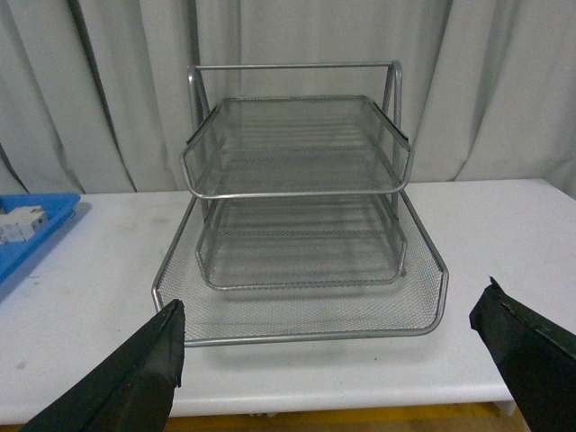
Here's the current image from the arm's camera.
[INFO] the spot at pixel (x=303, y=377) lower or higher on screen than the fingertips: lower
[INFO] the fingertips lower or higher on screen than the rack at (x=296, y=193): lower
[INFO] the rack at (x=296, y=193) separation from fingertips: 29 centimetres
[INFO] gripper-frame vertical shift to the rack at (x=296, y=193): down 10 centimetres
